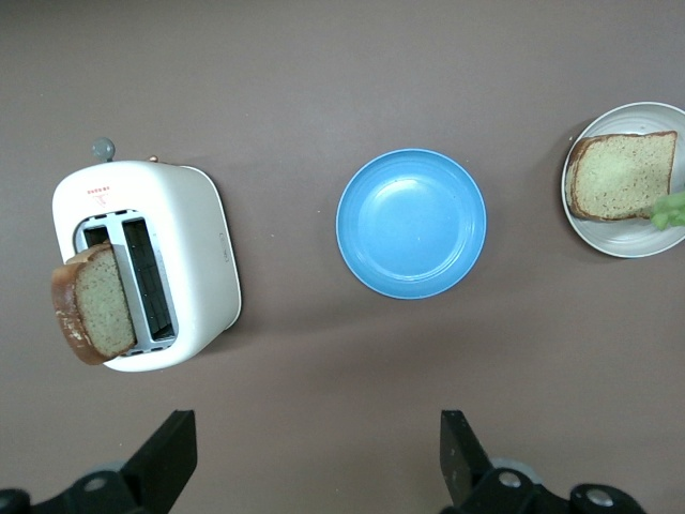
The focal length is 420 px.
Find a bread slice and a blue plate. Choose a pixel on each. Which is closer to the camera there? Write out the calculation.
Bread slice: pixel (89, 299), depth: about 37.9 cm
Blue plate: pixel (410, 224), depth: about 56.7 cm
Comparison: 37.9 < 56.7
Closer: bread slice
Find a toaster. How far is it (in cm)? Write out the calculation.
Position in the image: (157, 211)
Edge pixels: (124, 161), (175, 364)
Size in the image = sqrt((175 - 124)^2 + (364 - 161)^2) = 209 px
Actual size: about 21.6 cm
Depth = focal length * actual size / size in the image = 420 * 21.6 / 209 = 43.4 cm
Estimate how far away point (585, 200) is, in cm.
52.9
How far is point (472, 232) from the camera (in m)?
0.558
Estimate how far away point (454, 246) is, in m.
0.567
